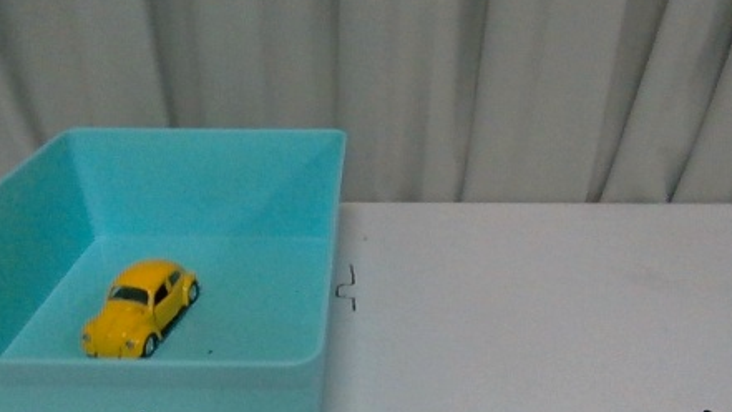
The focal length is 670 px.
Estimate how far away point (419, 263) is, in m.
0.606
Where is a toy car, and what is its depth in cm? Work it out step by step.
Position in the image: (140, 308)
Opposite edges: (108, 293), (164, 332)
Span in pixels = √((164 − 108)² + (332 − 293)²) = 68 px
Actual span ≈ 4.6 cm
Distance = focal length × actual span / span in pixels = 670 × 4.6 / 68 = 45.3 cm
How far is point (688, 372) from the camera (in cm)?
47.1
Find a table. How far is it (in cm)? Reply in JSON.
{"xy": [591, 372], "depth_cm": 46.6}
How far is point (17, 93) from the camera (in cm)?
57.0
